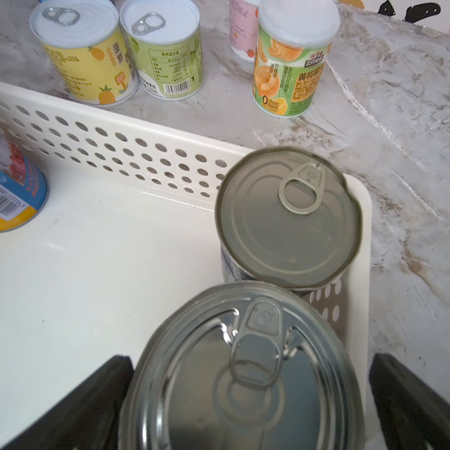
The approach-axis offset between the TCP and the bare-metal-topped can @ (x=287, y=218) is 5.0cm.
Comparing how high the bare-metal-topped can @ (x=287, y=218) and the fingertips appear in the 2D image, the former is higher.
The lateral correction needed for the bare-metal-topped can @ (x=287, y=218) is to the right.
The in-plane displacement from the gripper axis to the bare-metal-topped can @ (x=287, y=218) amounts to 1.5cm right and 3.4cm up.
